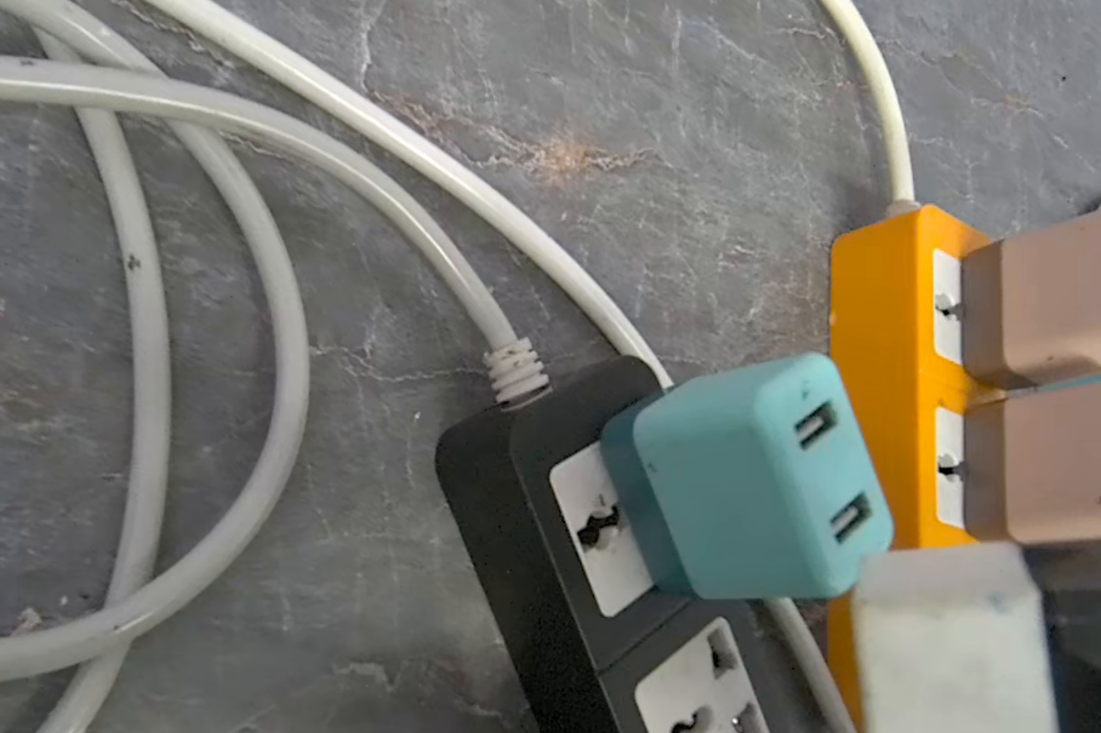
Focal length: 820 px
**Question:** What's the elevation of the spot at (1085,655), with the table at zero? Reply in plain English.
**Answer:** It's 12.7 cm up.

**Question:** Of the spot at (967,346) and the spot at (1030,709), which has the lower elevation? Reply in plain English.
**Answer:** It's the spot at (967,346).

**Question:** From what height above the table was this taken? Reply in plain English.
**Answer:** The camera is at 17.2 cm.

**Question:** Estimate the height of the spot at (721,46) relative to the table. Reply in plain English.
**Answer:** It's 0.0 cm up.

